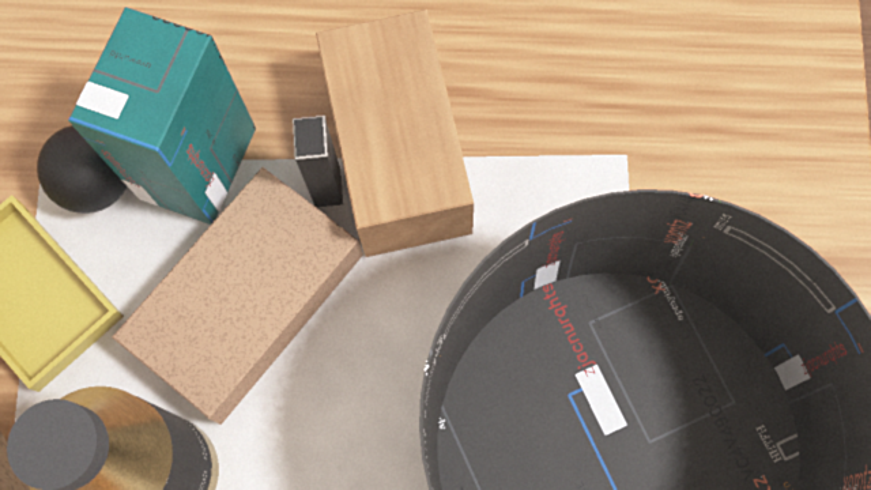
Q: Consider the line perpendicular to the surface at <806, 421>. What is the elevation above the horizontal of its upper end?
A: 4°
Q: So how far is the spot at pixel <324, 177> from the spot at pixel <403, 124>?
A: 43mm
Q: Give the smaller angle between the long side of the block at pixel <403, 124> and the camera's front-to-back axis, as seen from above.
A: 9°
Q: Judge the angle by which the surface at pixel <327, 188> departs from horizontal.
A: 90°
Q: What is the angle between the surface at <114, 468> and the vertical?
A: 25°
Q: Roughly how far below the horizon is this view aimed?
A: 74°
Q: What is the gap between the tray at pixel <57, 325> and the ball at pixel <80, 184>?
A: 14mm
